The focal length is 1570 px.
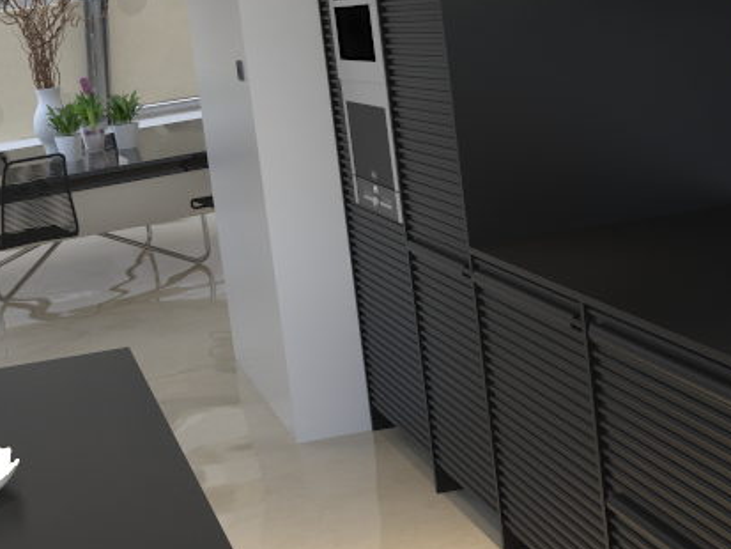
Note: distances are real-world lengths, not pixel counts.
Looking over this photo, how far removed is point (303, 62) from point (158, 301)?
3.42 meters

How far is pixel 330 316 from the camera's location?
219 inches

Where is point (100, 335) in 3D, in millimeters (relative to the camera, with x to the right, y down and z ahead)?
(-1339, 310, 7854)

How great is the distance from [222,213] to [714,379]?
13.2 ft

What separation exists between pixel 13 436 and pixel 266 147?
2.74m

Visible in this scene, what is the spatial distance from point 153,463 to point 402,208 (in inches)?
90.9

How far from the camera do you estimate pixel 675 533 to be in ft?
10.4

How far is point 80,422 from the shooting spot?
9.26 feet

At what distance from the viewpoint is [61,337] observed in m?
7.92

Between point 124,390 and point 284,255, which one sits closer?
point 124,390

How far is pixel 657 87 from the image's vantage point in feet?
13.8

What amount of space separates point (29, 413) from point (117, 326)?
5139 millimetres

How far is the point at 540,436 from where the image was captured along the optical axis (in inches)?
153

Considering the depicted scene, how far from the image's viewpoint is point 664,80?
4.20 meters

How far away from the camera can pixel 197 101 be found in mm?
12693

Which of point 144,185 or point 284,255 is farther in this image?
point 144,185

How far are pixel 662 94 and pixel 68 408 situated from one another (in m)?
1.98

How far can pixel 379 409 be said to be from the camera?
550cm

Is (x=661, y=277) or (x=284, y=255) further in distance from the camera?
(x=284, y=255)

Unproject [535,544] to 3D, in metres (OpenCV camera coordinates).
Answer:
(0.42, 0.68, 4.06)

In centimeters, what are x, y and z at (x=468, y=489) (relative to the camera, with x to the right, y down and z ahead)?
(29, 61, 456)

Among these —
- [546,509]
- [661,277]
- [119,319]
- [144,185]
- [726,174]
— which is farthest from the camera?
[144,185]

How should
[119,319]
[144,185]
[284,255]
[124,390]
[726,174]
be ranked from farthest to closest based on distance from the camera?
[144,185] > [119,319] > [284,255] > [726,174] > [124,390]
